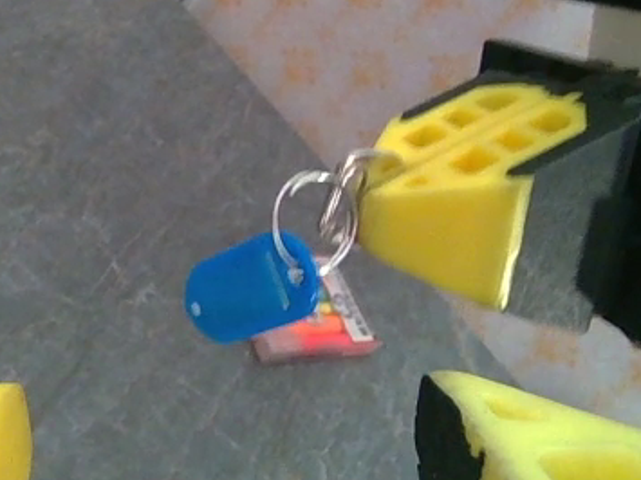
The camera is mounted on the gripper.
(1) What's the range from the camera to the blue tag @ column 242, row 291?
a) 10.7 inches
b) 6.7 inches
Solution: b) 6.7 inches
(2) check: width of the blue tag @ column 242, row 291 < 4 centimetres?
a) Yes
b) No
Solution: a) Yes
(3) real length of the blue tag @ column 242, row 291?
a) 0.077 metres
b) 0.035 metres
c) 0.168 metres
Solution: b) 0.035 metres
